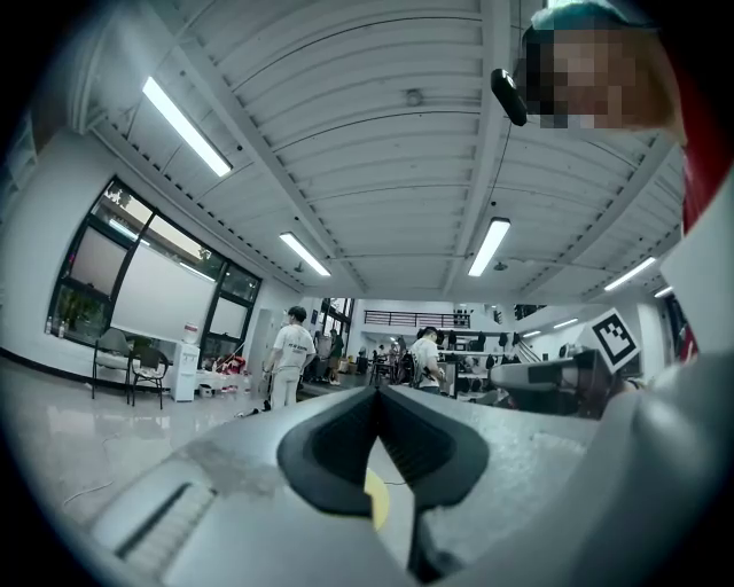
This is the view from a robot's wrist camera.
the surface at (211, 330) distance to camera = 251.0 cm
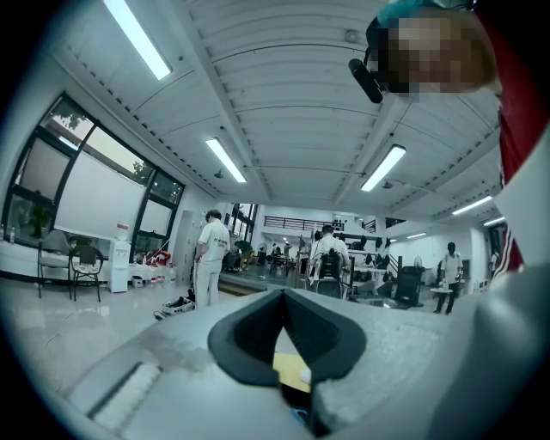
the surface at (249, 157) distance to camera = 206.5 cm
